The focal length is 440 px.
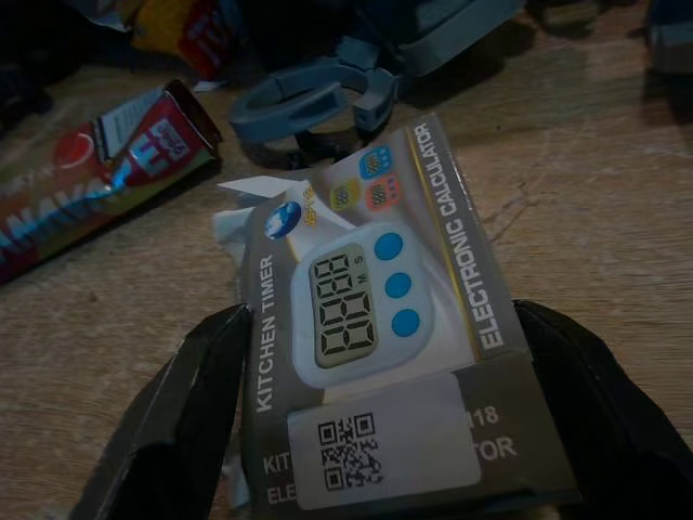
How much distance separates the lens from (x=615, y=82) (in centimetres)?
17.8

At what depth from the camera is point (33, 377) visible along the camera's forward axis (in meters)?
0.164

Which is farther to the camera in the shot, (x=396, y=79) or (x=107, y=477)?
(x=396, y=79)

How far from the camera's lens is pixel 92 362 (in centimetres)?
16.0

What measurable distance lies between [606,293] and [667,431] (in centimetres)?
6.4

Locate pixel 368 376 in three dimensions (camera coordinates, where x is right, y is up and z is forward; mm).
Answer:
(5, -26, 93)

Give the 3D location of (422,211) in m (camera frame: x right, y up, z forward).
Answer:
(0.019, 0.011, 0.110)

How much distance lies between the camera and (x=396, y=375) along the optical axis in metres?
0.090

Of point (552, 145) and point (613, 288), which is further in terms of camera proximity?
point (552, 145)

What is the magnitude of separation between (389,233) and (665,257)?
0.264 ft

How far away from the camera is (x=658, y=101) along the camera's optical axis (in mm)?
164

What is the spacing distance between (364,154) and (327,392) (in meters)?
0.076

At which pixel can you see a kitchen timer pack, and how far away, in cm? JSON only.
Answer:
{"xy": [379, 336], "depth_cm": 9.7}

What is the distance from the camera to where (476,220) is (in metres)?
0.102

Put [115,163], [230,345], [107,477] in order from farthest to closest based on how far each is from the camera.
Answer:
[115,163] > [230,345] > [107,477]

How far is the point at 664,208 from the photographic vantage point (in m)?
0.134

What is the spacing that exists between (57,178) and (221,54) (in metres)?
0.130

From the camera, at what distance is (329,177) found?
0.140 meters
